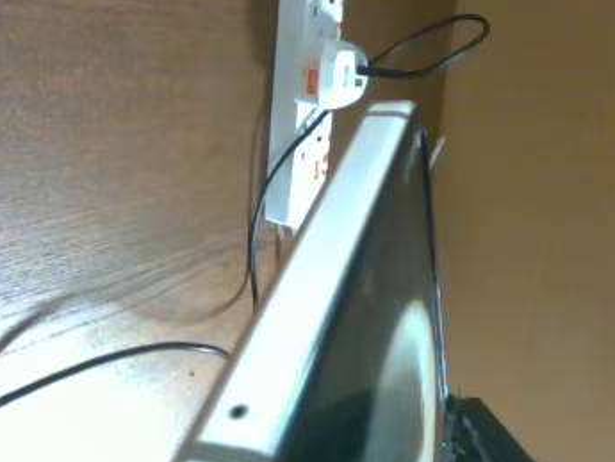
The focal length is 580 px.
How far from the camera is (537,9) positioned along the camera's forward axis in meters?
0.70

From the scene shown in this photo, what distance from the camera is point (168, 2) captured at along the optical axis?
1.136 feet

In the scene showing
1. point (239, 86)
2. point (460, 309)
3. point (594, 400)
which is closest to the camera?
point (239, 86)

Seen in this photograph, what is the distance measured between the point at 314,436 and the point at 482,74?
0.76m

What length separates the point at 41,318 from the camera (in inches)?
12.90

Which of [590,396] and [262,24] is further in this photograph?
[590,396]

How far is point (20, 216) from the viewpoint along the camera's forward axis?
0.997 feet

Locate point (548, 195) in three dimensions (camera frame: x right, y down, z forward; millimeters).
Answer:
(317, -47, 726)

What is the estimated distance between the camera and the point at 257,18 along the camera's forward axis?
41.6 centimetres

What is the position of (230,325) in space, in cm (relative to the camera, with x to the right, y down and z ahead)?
(-5.9, 7.5, 47.9)

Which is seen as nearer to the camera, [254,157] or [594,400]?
[254,157]

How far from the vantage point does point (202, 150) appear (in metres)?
0.40

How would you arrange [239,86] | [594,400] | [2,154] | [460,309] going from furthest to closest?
[460,309]
[594,400]
[239,86]
[2,154]

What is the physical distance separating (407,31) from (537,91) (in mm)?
203

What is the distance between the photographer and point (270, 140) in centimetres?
46.3

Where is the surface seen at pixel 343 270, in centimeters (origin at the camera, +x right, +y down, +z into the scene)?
(0.5, 0.5, 7.6)

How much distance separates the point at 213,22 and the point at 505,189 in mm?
507

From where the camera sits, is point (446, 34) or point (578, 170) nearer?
point (578, 170)

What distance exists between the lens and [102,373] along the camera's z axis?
0.37 m

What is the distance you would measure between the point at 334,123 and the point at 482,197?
32.6cm

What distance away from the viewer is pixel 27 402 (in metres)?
0.33

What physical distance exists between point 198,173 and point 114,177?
0.229 feet

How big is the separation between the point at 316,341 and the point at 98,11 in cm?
29.2
